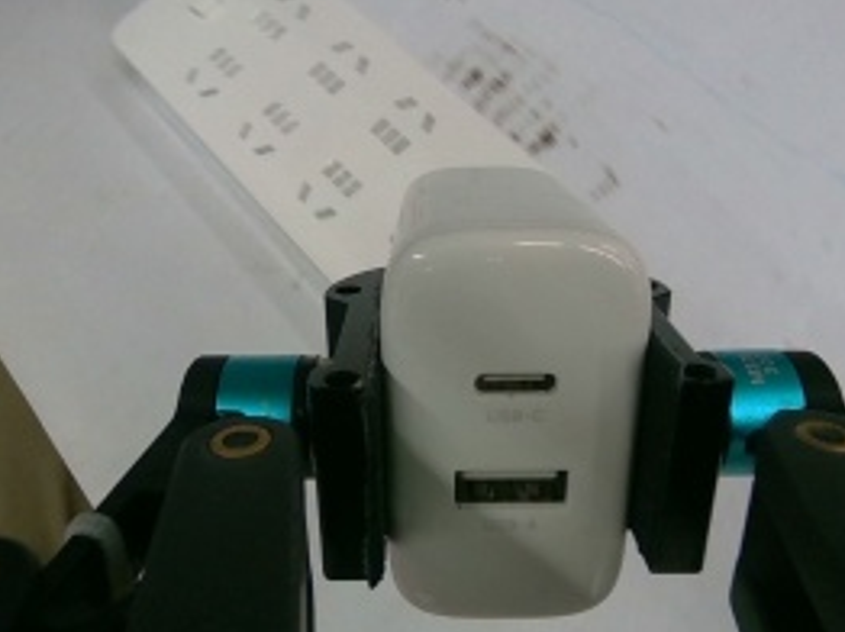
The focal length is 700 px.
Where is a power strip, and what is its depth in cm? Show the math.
Location: (301, 101)
Edge pixels: (236, 176), (389, 37)
Apparent size = √((389 − 236)² + (176 − 37)²) = 207 px
Actual size ≈ 8.5 cm
Depth = focal length × actual size ÷ apparent size = 700 × 8.5 ÷ 207 = 28.7 cm
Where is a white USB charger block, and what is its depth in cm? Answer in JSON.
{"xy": [511, 404], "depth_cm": 9.1}
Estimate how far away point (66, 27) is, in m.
0.367
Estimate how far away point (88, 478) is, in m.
0.283
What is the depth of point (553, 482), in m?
0.094
